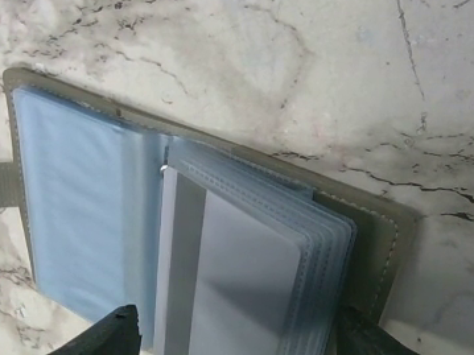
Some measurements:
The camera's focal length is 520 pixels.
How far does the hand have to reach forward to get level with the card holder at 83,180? About 6 cm
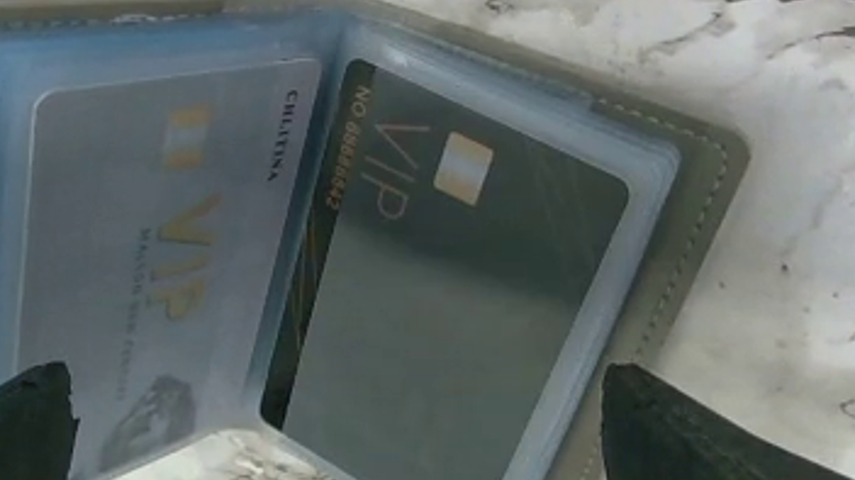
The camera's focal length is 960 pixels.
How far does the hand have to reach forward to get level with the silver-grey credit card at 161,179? About 3 cm
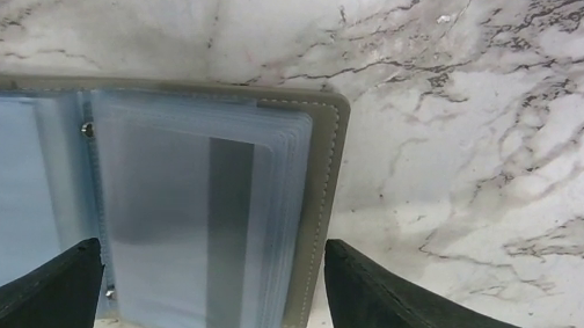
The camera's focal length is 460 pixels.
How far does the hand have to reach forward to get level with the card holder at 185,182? About 1 cm
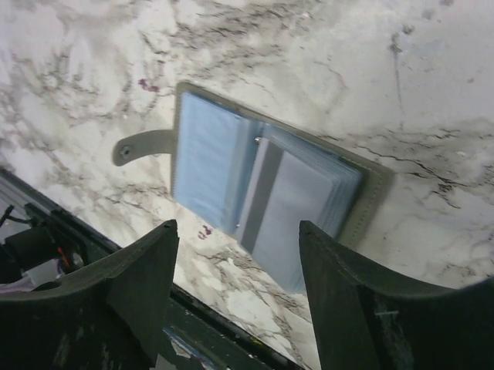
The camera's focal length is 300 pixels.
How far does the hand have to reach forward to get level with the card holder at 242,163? About 6 cm
